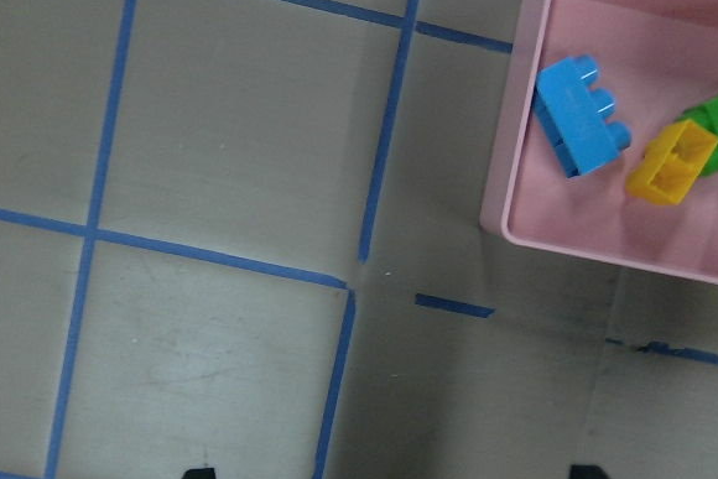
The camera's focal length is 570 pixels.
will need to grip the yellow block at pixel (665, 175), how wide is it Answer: 4.8 centimetres
